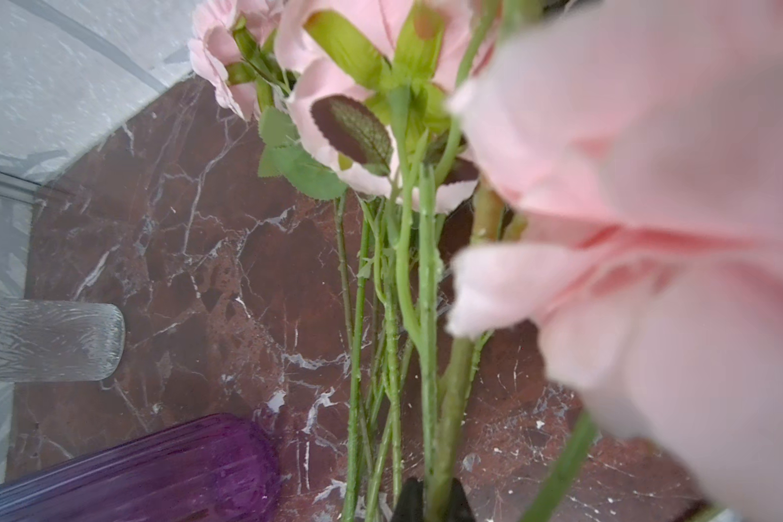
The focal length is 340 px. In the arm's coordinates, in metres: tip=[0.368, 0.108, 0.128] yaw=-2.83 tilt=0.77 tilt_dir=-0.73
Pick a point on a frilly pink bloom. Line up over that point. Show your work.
Frilly pink bloom: pixel (213, 48)
Where the gripper would land: (512, 424)
Error right in the picture ≈ -0.151 m
Error up in the picture ≈ 0.216 m
Picture right, in the arm's axes = (cos(yaw), sin(yaw)) = (cos(-2.83), sin(-2.83)) = (-0.952, -0.307)
Picture up, in the arm's axes = (-sin(yaw), cos(yaw)) = (0.307, -0.952)
Move = error right × picture right + error up × picture up = -0.151 × (-0.952, -0.307) + 0.216 × (0.307, -0.952) = (0.210, -0.159) m
New position = tip + move = (0.368, 0.108) + (0.210, -0.159) = (0.578, -0.051) m
Distance to move = √(0.210² + (-0.159)²) = 0.263 m
Already lined up (within 0.02 m)? 0.263 ≥ 0.02, so no
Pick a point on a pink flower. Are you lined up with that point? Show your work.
Pink flower: pixel (316, 83)
Where the gripper would land: (512, 424)
Error right in the picture ≈ -0.034 m
Error up in the picture ≈ 0.125 m
Picture right, in the arm's axes = (cos(yaw), sin(yaw)) = (cos(-2.83), sin(-2.83)) = (-0.952, -0.307)
Picture up, in the arm's axes = (-sin(yaw), cos(yaw)) = (0.307, -0.952)
Move = error right × picture right + error up × picture up = -0.034 × (-0.952, -0.307) + 0.125 × (0.307, -0.952) = (0.071, -0.109) m
New position = tip + move = (0.368, 0.108) + (0.071, -0.109) = (0.439, -0.001) m
Distance to move = √(0.071² + (-0.109)²) = 0.130 m
Lined up (within 0.02 m)? 0.130 ≥ 0.02, so no
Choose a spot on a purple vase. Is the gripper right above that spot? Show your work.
Purple vase: pixel (147, 516)
Where the gripper would land: (512, 424)
Error right in the picture ≈ -0.191 m
Error up in the picture ≈ -0.046 m
Picture right, in the arm's axes = (cos(yaw), sin(yaw)) = (cos(-2.83), sin(-2.83)) = (-0.952, -0.307)
Picture up, in the arm's axes = (-sin(yaw), cos(yaw)) = (0.307, -0.952)
Move = error right × picture right + error up × picture up = -0.191 × (-0.952, -0.307) + (-0.046) × (0.307, -0.952) = (0.168, 0.102) m
New position = tip + move = (0.368, 0.108) + (0.168, 0.102) = (0.536, 0.210) m
Distance to move = √(0.168² + 0.102²) = 0.197 m
Lined up (within 0.02 m)? 0.197 ≥ 0.02, so no
